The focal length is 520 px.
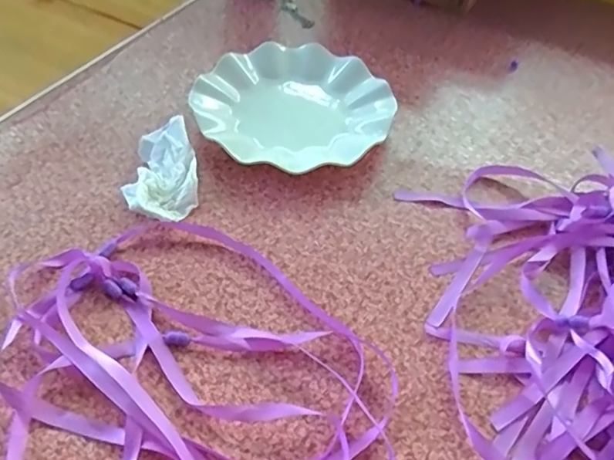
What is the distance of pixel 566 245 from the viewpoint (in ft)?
1.339

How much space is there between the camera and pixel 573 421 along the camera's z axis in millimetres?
322

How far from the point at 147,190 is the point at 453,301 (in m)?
0.256

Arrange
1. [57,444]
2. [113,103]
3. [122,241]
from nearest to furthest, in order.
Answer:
[57,444] → [122,241] → [113,103]

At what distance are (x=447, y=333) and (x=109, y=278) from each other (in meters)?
0.244

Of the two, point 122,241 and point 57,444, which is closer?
point 57,444

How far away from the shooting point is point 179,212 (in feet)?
1.365

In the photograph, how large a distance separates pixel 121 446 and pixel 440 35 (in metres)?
0.544

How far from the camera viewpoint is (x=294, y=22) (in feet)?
2.003

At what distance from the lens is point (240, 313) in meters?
0.366

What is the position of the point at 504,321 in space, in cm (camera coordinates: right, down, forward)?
(14.4, 6.7, 37.6)

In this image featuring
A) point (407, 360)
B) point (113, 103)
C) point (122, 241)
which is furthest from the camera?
point (113, 103)

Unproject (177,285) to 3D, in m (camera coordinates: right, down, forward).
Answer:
(-0.095, 0.040, 0.378)

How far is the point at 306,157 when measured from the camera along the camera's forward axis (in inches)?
17.58

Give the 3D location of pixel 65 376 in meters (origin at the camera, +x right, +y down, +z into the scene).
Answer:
(-0.154, 0.093, 0.329)

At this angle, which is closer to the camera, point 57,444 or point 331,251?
point 57,444

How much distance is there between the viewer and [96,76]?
0.516 m

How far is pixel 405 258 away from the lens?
406 mm

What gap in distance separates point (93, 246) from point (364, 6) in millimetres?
453

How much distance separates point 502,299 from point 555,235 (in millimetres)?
74

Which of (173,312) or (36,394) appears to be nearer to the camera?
(36,394)

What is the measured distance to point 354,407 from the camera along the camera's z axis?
0.327m

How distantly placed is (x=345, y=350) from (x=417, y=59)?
1.210ft
